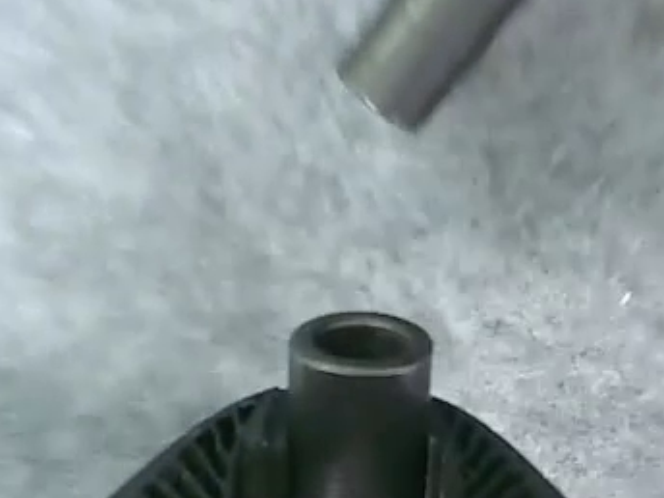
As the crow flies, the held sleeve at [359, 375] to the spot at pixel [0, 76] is 10 centimeters.
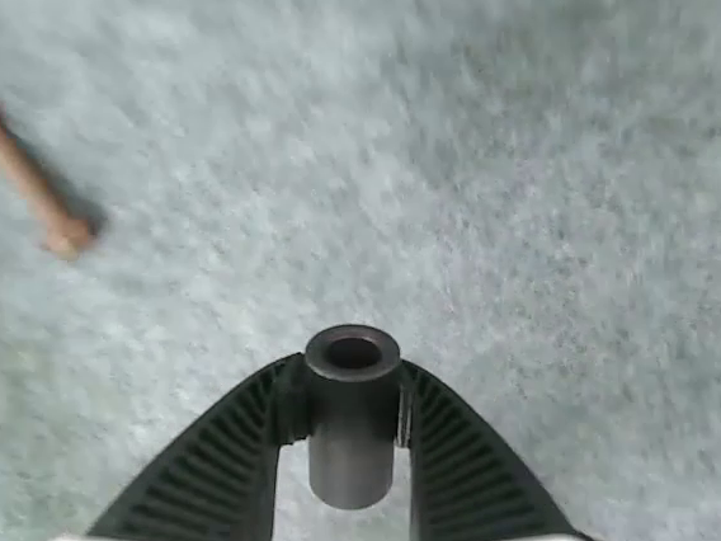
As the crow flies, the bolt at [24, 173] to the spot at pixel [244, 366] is 10 centimeters.
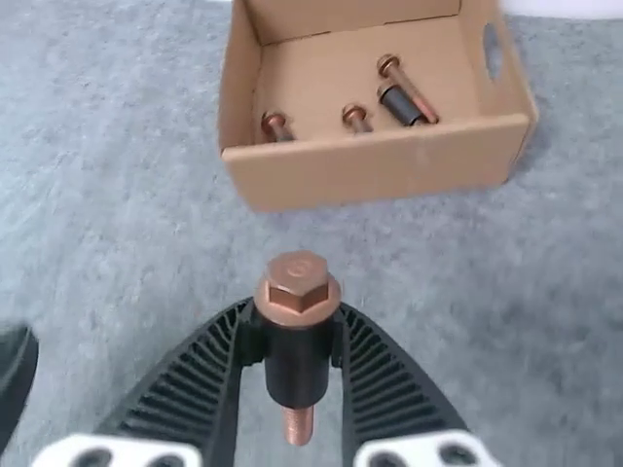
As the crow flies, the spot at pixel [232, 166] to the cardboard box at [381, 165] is 10 centimeters.
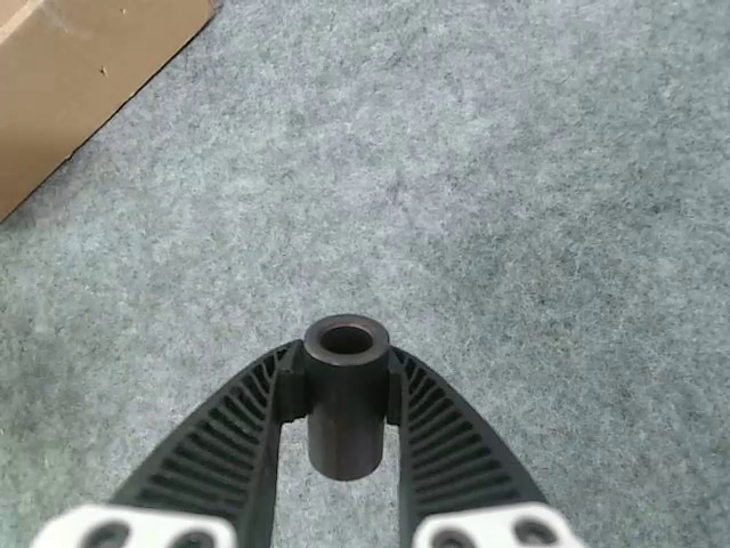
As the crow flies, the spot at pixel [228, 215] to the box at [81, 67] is 11 centimeters.
